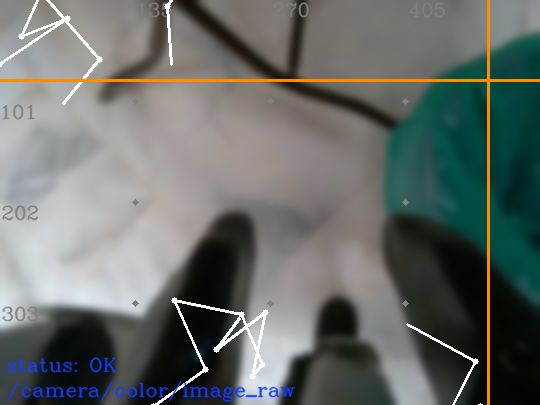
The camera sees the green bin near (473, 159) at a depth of 364 millimeters.
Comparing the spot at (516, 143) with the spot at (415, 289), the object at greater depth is the spot at (516, 143).
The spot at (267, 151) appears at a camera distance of 670 millimeters.
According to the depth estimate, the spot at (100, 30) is 801 millimeters from the camera.
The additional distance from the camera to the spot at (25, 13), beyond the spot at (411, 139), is 475 millimeters.
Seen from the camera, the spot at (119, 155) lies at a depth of 726 millimeters.
